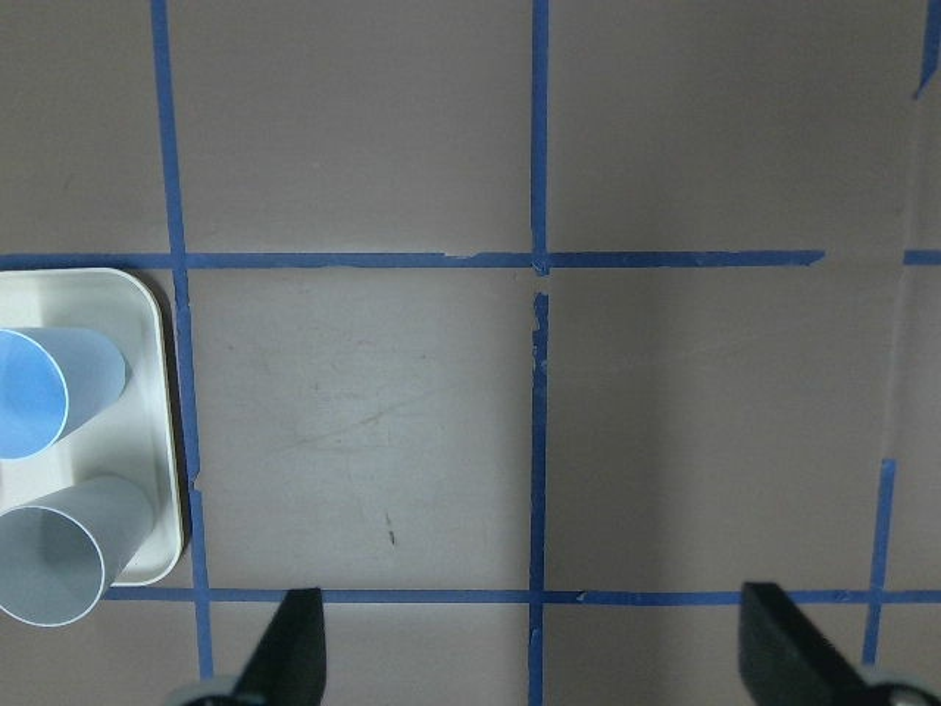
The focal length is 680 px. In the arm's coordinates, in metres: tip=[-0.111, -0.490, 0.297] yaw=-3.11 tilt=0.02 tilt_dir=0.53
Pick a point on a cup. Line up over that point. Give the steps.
Cup: pixel (69, 540)
Spot straight below the gripper: (502, 386)
Offset right in the image ≈ -0.292 m
Offset up in the image ≈ -0.095 m
Image right, in the arm's axes = (cos(yaw), sin(yaw)) = (cos(-3.11), sin(-3.11)) = (-1.000, -0.032)
Image up, in the arm's axes = (-sin(yaw), cos(yaw)) = (0.032, -1.000)
Move = offset right · image right + offset up · image up = -0.292 · (-1.000, -0.032) + (-0.095) · (0.032, -1.000) = (0.289, 0.104) m
Target = tip + move = (-0.111, -0.490) + (0.289, 0.104) = (0.178, -0.386) m
Distance to move = √(0.289² + 0.104²) = 0.307 m
Lined up before moving (within 0.02 m)? 0.307 ≥ 0.02, so no
